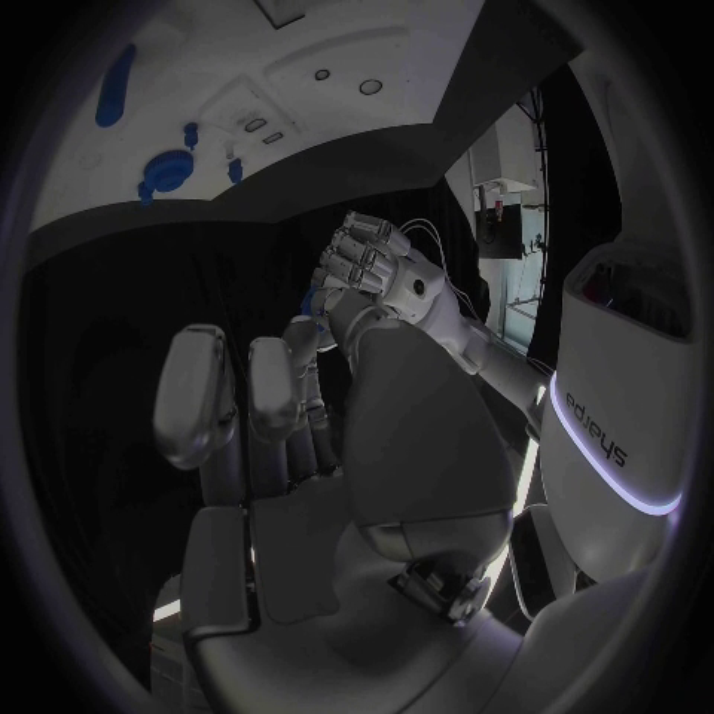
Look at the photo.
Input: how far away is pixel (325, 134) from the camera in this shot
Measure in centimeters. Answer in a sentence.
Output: Its depth is about 19.6 centimetres.
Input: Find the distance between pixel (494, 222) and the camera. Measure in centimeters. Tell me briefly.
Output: Close to 114.0 centimetres.
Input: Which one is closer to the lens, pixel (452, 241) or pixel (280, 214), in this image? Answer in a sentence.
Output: Pixel (280, 214) is closer.
